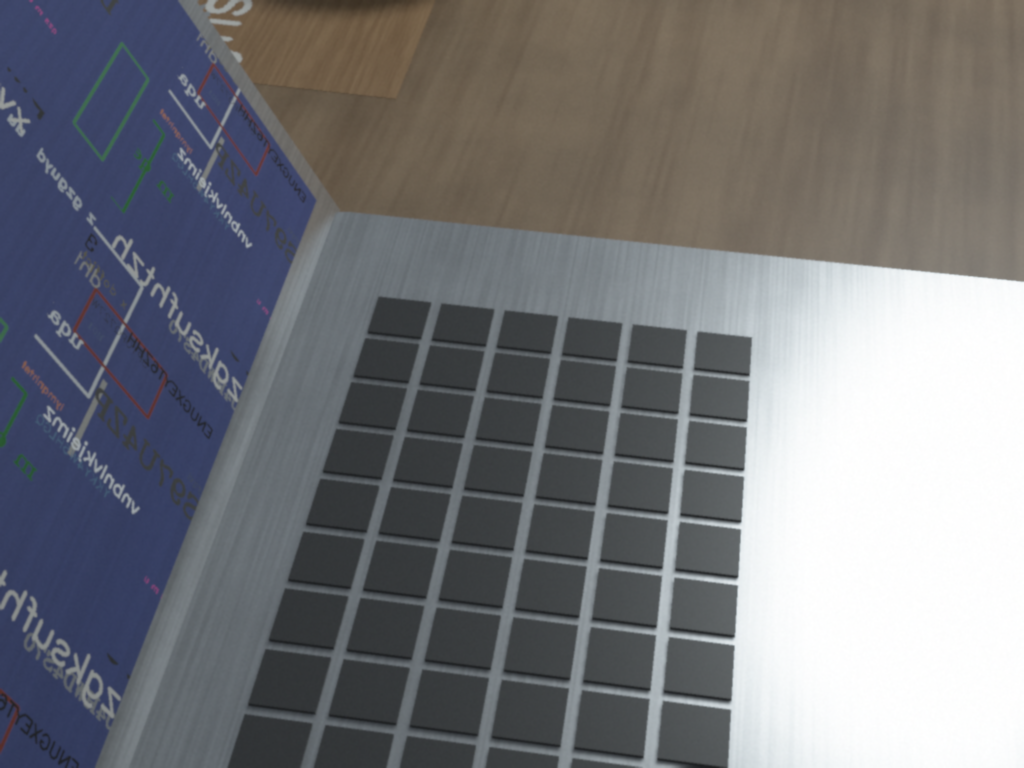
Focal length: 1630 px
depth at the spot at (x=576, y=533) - 0.419 metres
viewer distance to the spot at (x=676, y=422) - 0.449 metres
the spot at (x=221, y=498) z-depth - 0.423 metres
